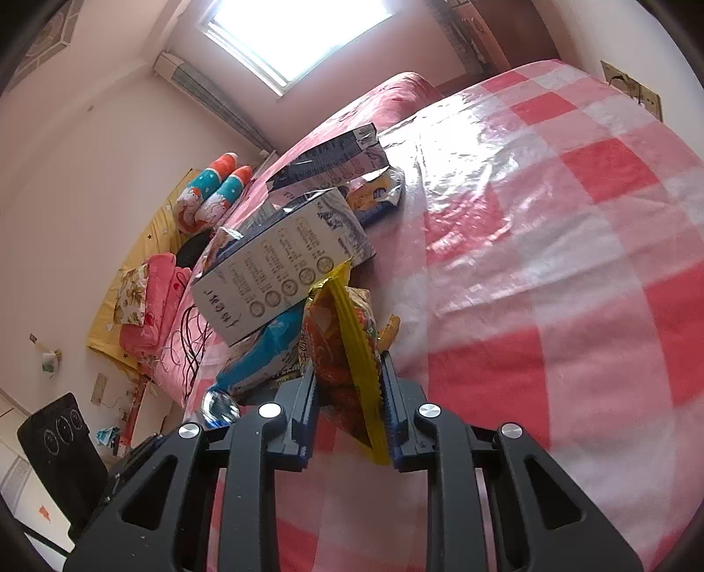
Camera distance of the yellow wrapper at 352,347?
0.095 meters
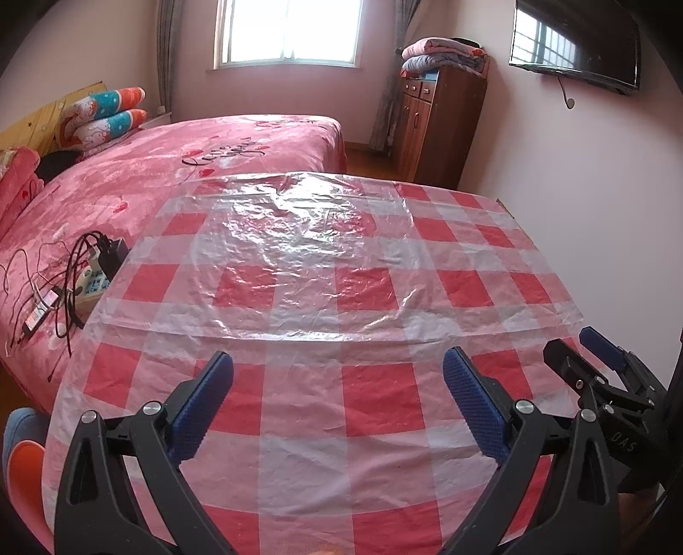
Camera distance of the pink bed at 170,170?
0.656 meters
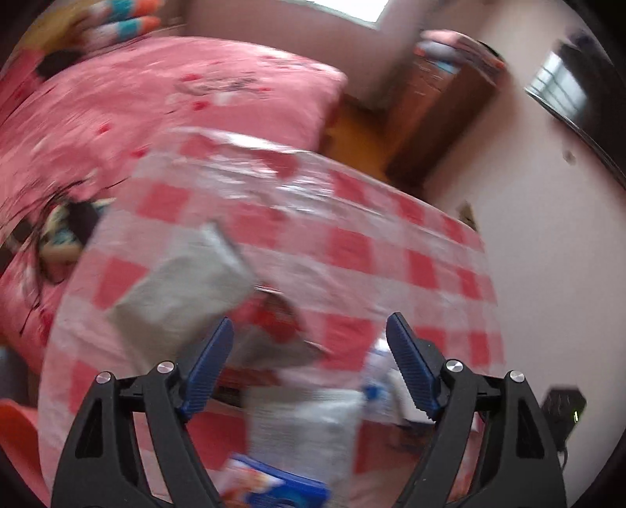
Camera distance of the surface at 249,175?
0.294 meters
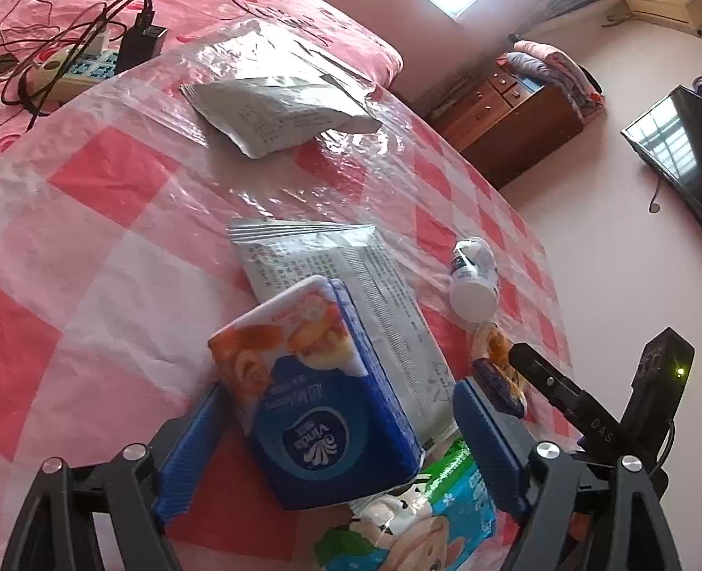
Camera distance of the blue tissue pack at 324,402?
0.095 meters
